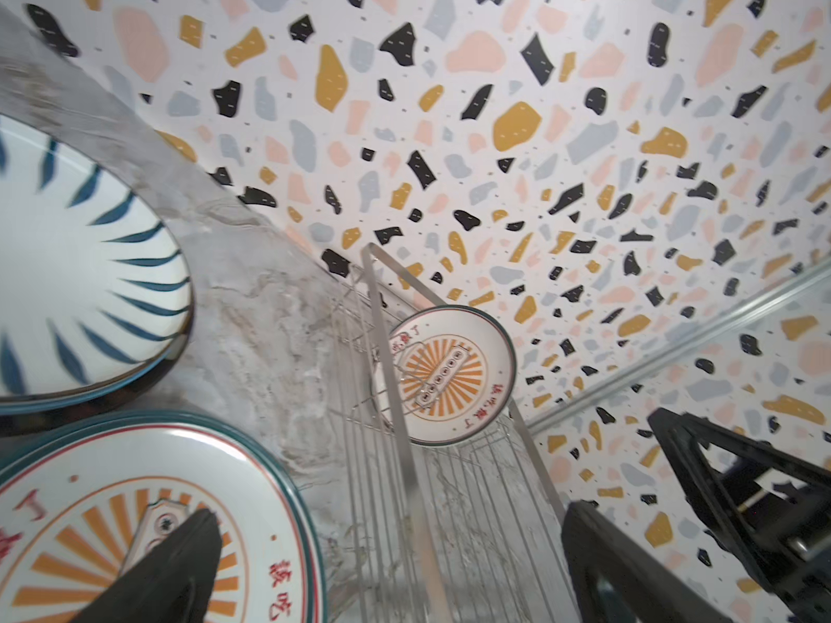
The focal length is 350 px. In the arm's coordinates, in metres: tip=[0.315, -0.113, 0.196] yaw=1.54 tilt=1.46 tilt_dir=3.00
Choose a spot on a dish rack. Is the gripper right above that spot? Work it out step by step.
Dish rack: pixel (457, 513)
Spot straight below the gripper: below the picture
Gap right in the picture ≈ 0.328 m
Gap up in the picture ≈ 0.199 m
Picture right, in the arm's axes = (cos(yaw), sin(yaw)) = (cos(1.54), sin(1.54)) = (0.031, 1.000)
Picture up, in the arm's axes = (-sin(yaw), cos(yaw)) = (-1.000, 0.031)
Move = gap right · picture right + gap up · picture up = 0.328 · (0.031, 1.000) + 0.199 · (-1.000, 0.031) = (-0.189, 0.334) m
New position = tip + move = (0.315, -0.113) + (-0.189, 0.334) = (0.126, 0.221) m
Length of the move = √((-0.189)² + 0.334²) = 0.384 m
Lined up (within 0.02 m)? 0.384 ≥ 0.02, so no
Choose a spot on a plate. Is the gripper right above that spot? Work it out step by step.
Plate: pixel (450, 345)
Spot straight below the gripper: below the picture
Gap right in the picture ≈ 0.189 m
Gap up in the picture ≈ 0.306 m
Picture right, in the arm's axes = (cos(yaw), sin(yaw)) = (cos(1.54), sin(1.54)) = (0.031, 1.000)
Picture up, in the arm's axes = (-sin(yaw), cos(yaw)) = (-1.000, 0.031)
Move = gap right · picture right + gap up · picture up = 0.189 · (0.031, 1.000) + 0.306 · (-1.000, 0.031) = (-0.300, 0.198) m
New position = tip + move = (0.315, -0.113) + (-0.300, 0.198) = (0.015, 0.085) m
Length of the move = √((-0.300)² + 0.198²) = 0.359 m
Lined up (within 0.02 m)? 0.359 ≥ 0.02, so no
